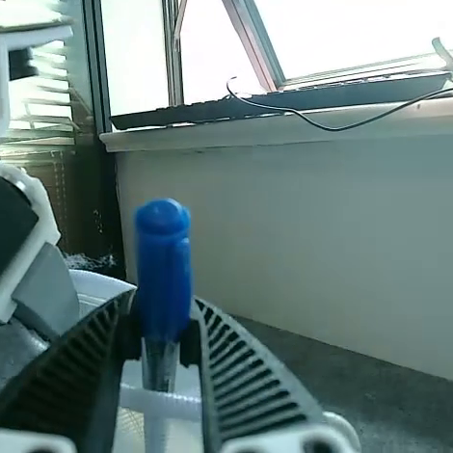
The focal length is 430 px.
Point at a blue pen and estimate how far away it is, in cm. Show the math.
Pixel: (163, 294)
Opposite edges: (136, 295), (191, 296)
Apparent span = sqrt((191 - 136)^2 + (296 - 295)^2) = 55 px
True span ≈ 1.5 cm
Distance from the camera = focal length * true span / apparent span = 430 * 1.5 / 55 = 11.7 cm
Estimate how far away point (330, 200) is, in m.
0.49
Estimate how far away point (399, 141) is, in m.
0.42
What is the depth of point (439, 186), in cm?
40.6
